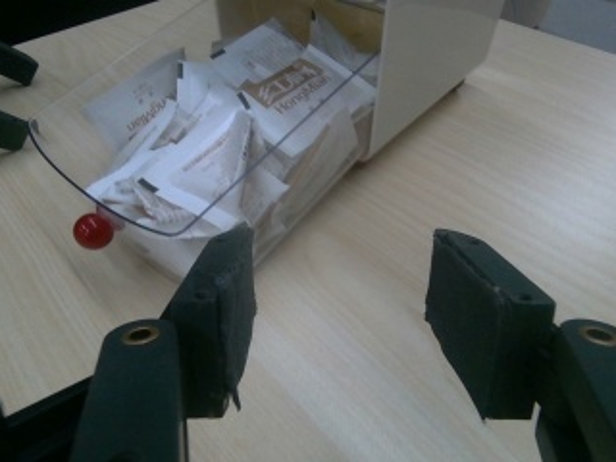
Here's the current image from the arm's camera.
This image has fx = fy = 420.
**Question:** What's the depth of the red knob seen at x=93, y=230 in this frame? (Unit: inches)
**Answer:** 7.3 inches.

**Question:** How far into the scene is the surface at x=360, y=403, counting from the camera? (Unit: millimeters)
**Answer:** 171 millimeters.

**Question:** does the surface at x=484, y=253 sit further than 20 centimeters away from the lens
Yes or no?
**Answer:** No.

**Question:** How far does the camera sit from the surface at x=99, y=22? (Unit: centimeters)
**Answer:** 42.5 centimeters.

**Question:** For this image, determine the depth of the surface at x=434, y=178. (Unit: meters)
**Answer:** 0.262 meters.

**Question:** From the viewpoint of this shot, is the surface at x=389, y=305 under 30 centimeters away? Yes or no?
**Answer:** Yes.

